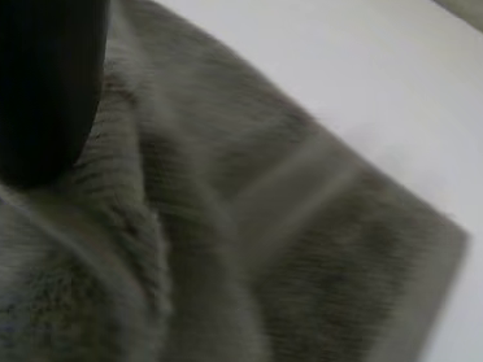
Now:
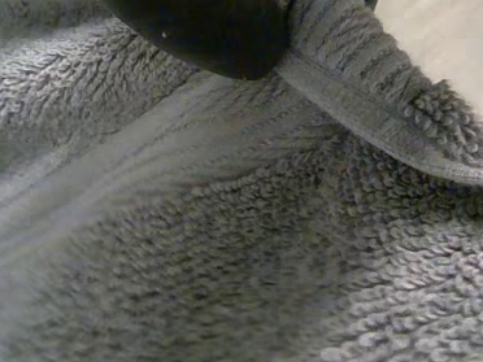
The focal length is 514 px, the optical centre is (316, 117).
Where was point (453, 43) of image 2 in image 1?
out of view
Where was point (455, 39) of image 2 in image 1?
out of view
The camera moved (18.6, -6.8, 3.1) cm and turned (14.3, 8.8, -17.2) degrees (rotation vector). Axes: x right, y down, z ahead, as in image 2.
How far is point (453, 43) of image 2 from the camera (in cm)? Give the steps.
Same point in image 1: out of view, so can't triangulate
Depth ~ 57.3 cm
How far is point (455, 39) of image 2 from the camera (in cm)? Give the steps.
Same point in image 1: out of view, so can't triangulate
Depth ~ 57.3 cm
